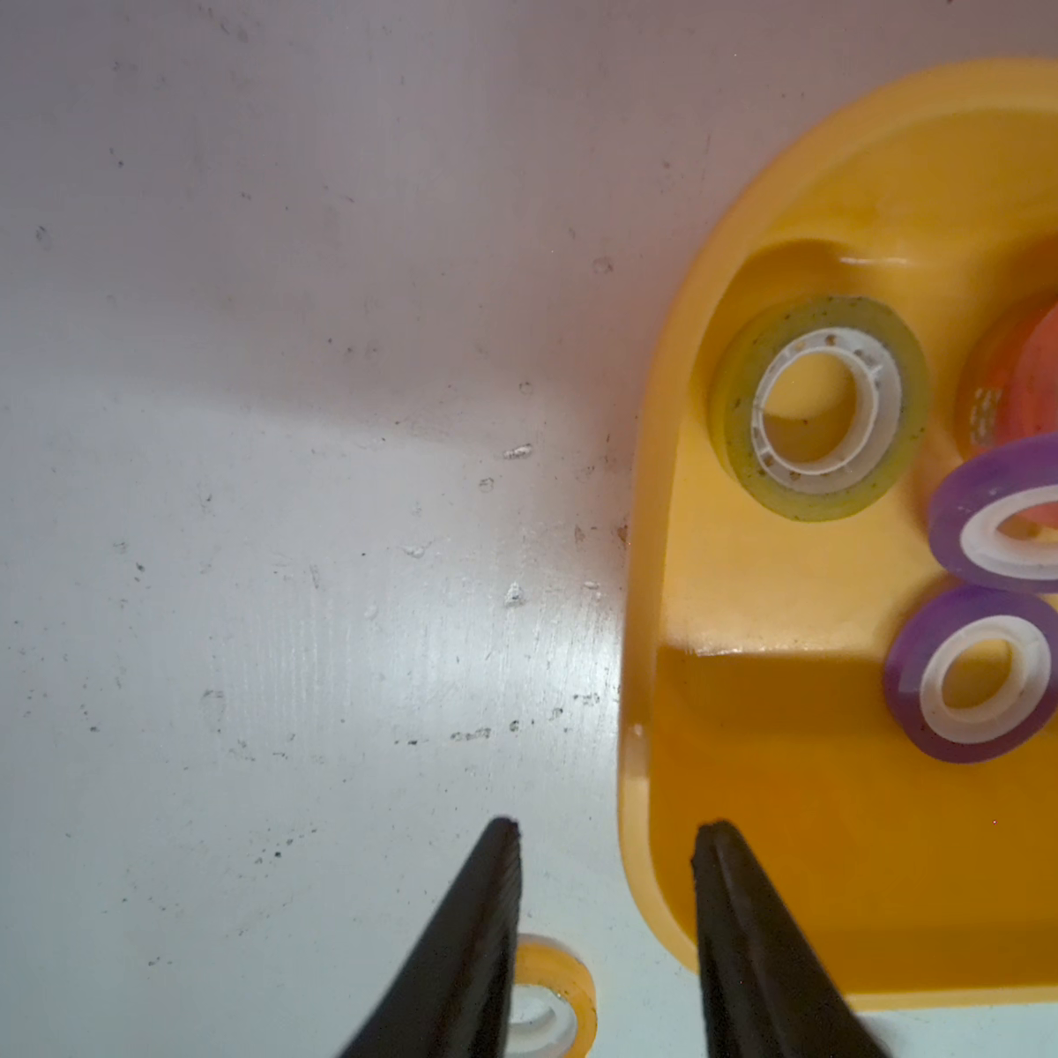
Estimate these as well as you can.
| required jaw opening for the yellow-green roll seen at column 806, row 487 | 2.1 inches |
| the yellow-green roll seen at column 806, row 487 distance from viewpoint | 5.8 inches |
